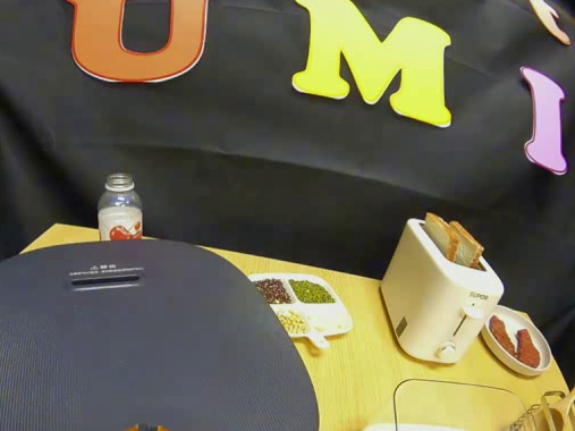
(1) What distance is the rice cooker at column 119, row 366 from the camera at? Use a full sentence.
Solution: From the viewpoint of this photo, the rice cooker at column 119, row 366 is 14.6 centimeters away.
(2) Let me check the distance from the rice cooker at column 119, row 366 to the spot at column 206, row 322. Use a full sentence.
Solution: In the real scene, the rice cooker at column 119, row 366 and the spot at column 206, row 322 are separated by 5.8 centimeters, point to point.
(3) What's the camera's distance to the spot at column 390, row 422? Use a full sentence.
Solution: The estimated depth of the spot at column 390, row 422 from the camera is 33.1 centimeters.
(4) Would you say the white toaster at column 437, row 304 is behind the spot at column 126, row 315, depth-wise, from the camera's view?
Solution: yes
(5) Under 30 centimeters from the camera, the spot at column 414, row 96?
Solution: no
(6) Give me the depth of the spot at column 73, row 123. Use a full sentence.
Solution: The distance between the lens and the spot at column 73, row 123 is 60.8 centimeters.
